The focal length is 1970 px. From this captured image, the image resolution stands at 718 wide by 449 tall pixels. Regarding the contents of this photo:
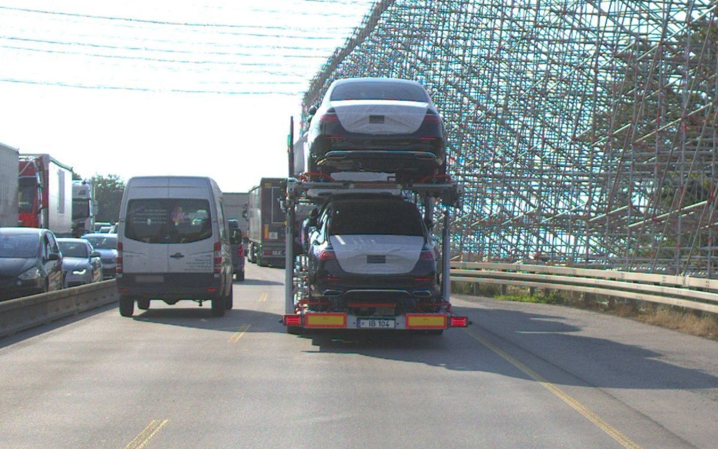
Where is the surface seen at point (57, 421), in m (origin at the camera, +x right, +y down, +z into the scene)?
(-2.50, 1.63, 16.48)

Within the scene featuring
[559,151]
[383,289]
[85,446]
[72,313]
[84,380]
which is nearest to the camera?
[85,446]

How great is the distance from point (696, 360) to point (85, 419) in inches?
447

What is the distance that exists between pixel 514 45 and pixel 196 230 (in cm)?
3632

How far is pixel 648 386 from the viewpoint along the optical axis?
21.3 m

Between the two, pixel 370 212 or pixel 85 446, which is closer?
pixel 85 446

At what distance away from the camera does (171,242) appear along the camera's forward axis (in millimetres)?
35531

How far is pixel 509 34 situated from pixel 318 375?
51327mm

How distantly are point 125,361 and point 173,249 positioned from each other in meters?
11.9

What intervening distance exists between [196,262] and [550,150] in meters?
28.7

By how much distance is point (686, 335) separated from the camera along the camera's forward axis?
31.7 metres

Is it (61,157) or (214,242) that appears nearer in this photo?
(214,242)

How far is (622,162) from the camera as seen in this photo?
55.1m

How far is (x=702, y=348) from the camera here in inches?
1113

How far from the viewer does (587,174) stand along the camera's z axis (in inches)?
2351

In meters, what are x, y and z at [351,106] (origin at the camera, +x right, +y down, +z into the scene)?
(-0.10, -1.58, 26.71)

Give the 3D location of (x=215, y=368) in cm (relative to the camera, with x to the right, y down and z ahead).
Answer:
(-169, 168, 2321)

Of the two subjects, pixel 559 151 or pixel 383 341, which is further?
pixel 559 151

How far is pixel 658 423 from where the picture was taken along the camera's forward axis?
17.0 meters

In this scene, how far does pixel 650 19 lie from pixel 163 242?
86.3ft

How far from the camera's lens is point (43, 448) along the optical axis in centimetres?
1437

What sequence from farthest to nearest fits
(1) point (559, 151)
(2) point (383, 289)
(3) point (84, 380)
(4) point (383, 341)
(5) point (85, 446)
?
1. (1) point (559, 151)
2. (4) point (383, 341)
3. (2) point (383, 289)
4. (3) point (84, 380)
5. (5) point (85, 446)

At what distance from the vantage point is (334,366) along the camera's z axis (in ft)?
78.0
